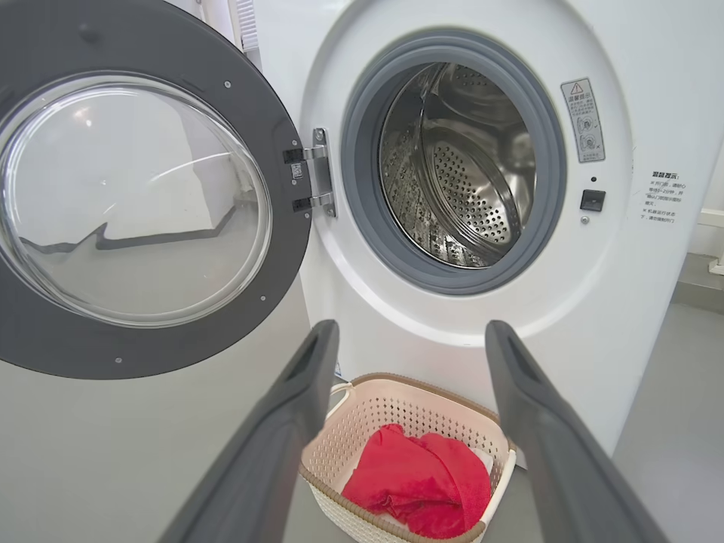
Camera distance of the spot at pixel column 380, row 229, in centimetres? 64.2cm.
Which of the spot at pixel column 285, row 317 and the spot at pixel column 241, row 300 is at the greater distance from the camera? The spot at pixel column 285, row 317.
Distance between the spot at pixel column 380, row 229 and the spot at pixel column 512, row 313 please
I need it in centimetres. 26.1cm.
From this vantage point, how far off is the spot at pixel column 223, row 270, in centimetres? 57.0cm.
Measure how far the spot at pixel column 285, row 317 and the spot at pixel column 659, row 402 are from each other. I need it in centimetres. 99.9cm.
What's the z-distance of the spot at pixel column 451, row 365 from the camera, in centimetres? 59.2cm.
Determine the additional camera distance of the spot at pixel column 659, row 402 over the spot at pixel column 512, row 313. I need it in centimetres. 19.3cm.
